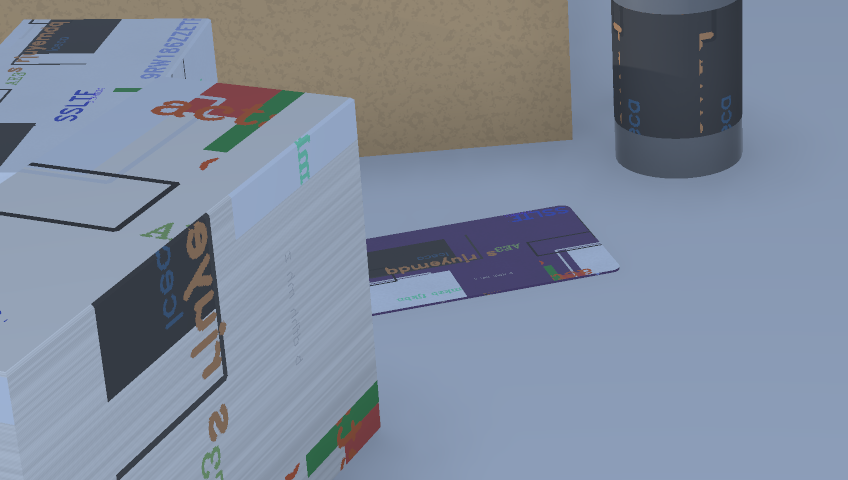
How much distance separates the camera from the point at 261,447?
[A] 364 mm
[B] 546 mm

[B] 546 mm

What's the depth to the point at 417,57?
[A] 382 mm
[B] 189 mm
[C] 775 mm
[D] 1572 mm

[C] 775 mm

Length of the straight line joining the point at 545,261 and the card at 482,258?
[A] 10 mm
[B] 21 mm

[B] 21 mm

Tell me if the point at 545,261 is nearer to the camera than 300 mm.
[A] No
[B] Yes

[A] No

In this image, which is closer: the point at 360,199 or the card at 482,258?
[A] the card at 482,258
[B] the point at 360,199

[B] the point at 360,199

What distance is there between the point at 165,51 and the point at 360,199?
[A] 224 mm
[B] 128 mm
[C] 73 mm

[B] 128 mm

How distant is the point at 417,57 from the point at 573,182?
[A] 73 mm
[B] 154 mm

[A] 73 mm

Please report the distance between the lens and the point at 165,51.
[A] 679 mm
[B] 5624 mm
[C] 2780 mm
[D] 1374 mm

[A] 679 mm

